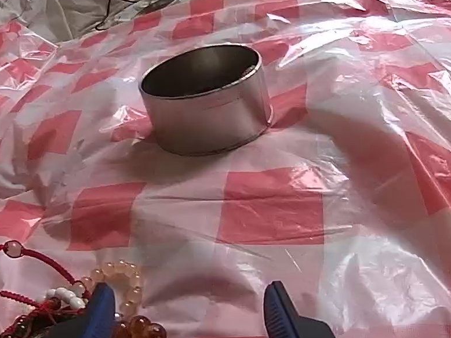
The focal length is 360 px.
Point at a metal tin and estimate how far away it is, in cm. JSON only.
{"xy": [205, 99], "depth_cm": 22.9}
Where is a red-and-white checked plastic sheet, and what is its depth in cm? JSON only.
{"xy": [443, 191], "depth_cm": 14.3}
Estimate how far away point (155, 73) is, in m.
0.29
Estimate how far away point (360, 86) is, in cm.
22.1
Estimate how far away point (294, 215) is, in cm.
18.5
